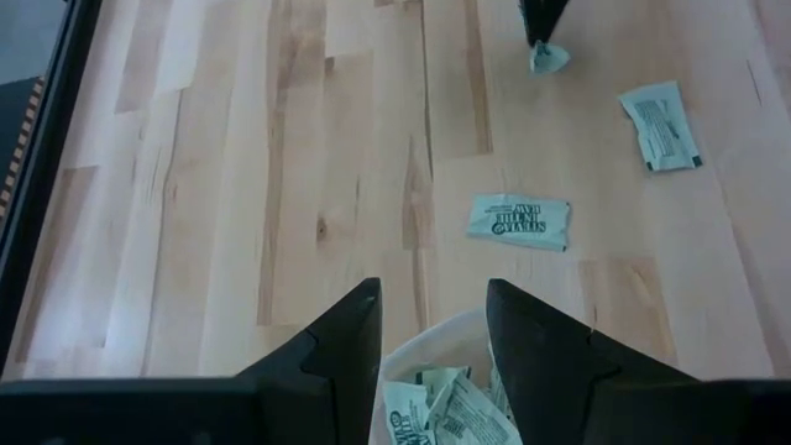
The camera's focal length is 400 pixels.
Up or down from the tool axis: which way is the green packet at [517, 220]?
down
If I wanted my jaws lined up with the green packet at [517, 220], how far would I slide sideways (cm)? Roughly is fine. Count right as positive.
+6
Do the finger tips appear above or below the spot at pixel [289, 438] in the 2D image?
above
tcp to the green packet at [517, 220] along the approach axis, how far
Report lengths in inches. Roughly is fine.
6
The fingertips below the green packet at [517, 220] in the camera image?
yes
